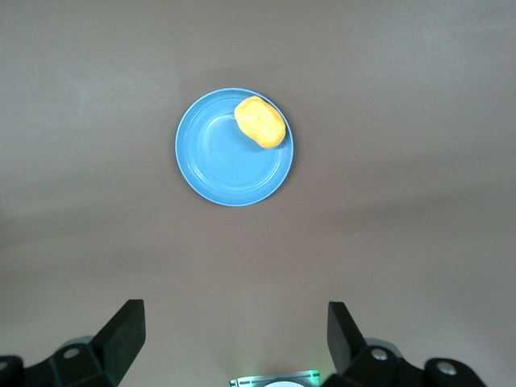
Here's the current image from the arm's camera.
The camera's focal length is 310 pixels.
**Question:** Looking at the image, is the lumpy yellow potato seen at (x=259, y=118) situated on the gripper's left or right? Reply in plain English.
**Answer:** With respect to the fingers, the lumpy yellow potato seen at (x=259, y=118) is located on the right.

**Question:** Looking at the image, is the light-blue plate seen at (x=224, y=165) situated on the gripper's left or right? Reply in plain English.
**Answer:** With respect to the fingers, the light-blue plate seen at (x=224, y=165) is located on the left.

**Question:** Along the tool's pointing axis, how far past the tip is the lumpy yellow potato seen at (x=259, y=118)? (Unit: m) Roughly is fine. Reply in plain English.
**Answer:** Counting only the direction the gripper points, the lumpy yellow potato seen at (x=259, y=118) is ahead of the jaw tips by 0.34 metres.

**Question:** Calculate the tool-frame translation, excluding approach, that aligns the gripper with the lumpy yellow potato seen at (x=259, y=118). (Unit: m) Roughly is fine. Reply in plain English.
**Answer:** Aligning the claw with the lumpy yellow potato seen at (x=259, y=118) in the gripper's frame takes 0.01 metres to the right and 0.14 metres up.

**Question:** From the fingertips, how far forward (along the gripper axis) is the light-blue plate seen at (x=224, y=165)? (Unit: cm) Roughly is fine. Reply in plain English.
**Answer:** Ignoring sideways offset, the light-blue plate seen at (x=224, y=165) is ahead of the fingertips along the gripper's axis by 40 centimetres.

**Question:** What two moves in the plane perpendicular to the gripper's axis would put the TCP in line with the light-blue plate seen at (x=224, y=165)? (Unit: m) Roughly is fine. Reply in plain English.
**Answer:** To line the gripper up with the light-blue plate seen at (x=224, y=165) in its own frame, it should move 0.05 metres to the left and 0.07 metres up.

